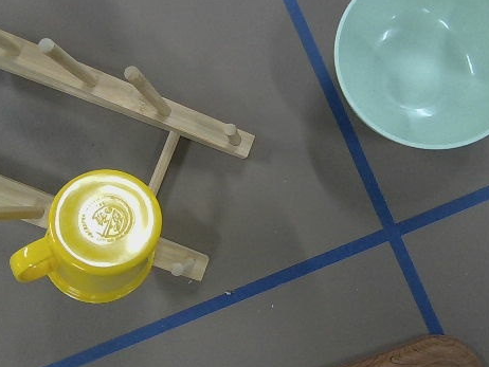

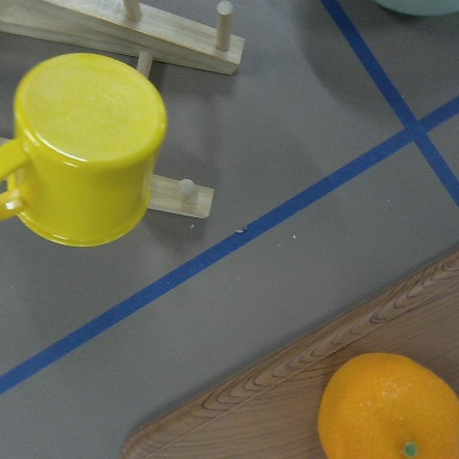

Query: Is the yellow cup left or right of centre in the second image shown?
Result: Left
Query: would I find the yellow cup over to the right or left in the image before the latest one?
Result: Left
